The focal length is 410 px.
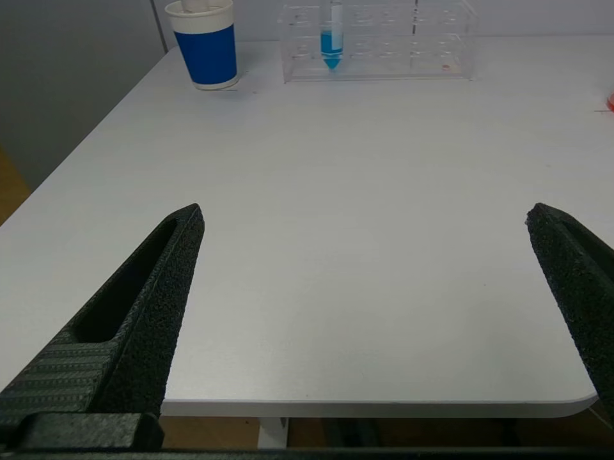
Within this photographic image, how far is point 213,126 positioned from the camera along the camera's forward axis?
0.453m

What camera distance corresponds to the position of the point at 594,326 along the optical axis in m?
0.085

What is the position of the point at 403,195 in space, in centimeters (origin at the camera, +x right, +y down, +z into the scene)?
(8.0, -2.8, 33.4)

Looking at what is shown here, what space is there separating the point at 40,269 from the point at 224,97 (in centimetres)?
29.5

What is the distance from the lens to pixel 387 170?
36.5cm

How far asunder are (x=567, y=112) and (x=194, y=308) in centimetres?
42.2

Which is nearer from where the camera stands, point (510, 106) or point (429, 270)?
point (429, 270)

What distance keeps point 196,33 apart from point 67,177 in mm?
217

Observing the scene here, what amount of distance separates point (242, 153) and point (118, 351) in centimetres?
34.6

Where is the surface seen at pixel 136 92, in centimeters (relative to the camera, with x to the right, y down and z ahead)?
(-22.1, -17.9, 54.8)

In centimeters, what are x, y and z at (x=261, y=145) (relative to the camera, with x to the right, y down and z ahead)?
(-4.4, -8.3, 41.3)

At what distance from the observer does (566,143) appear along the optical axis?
0.376m

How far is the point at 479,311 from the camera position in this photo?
0.245 m

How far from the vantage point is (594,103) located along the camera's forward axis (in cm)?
43.3

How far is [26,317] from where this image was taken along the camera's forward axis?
275 mm

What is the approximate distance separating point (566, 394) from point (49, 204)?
1.328 ft

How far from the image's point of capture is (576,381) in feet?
0.674

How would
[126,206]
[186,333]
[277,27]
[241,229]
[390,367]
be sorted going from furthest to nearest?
[277,27] > [126,206] > [241,229] > [186,333] > [390,367]

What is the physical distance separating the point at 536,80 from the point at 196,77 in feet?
1.399

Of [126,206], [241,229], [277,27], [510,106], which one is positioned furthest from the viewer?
[277,27]

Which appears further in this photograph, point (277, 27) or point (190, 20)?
point (277, 27)

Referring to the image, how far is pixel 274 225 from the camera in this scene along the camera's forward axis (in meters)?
0.321

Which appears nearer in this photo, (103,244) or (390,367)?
(390,367)
